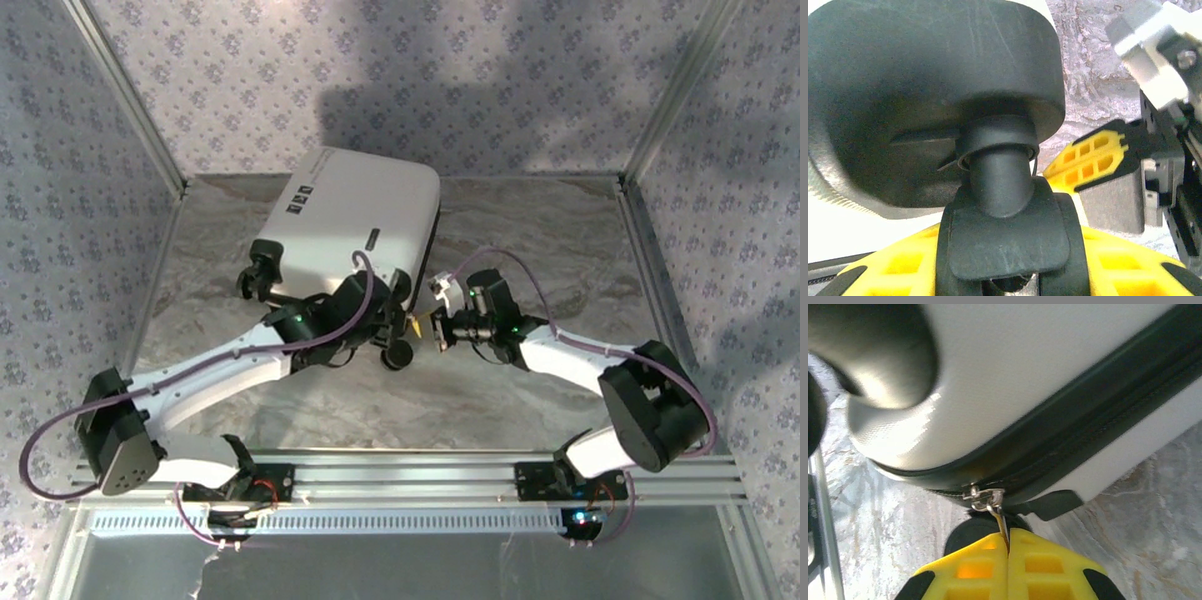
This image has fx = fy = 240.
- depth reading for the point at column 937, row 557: 22.8 centimetres
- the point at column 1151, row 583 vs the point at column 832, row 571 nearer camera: the point at column 1151, row 583
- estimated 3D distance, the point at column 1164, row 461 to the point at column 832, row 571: 37.5 centimetres
